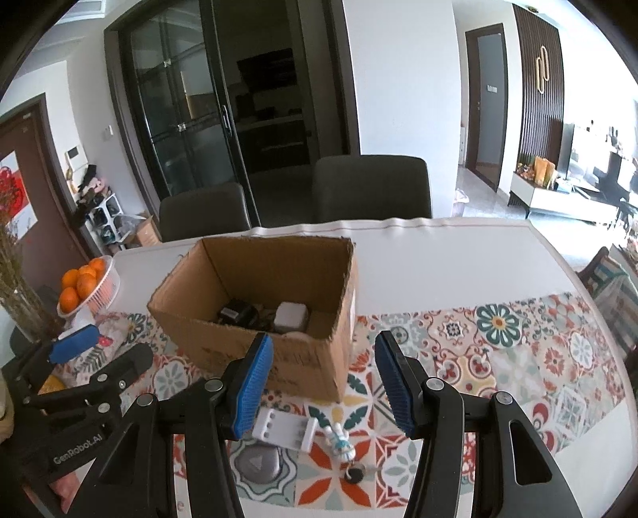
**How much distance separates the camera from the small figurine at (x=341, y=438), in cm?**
roughly 23.8 cm

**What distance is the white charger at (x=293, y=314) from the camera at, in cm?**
roughly 36.8 cm

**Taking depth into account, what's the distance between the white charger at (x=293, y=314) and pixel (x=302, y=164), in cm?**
roughly 318.6 cm

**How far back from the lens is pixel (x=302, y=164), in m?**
roughly 3.130 m

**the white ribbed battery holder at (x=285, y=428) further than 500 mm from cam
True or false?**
false

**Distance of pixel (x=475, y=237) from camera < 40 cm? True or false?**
false

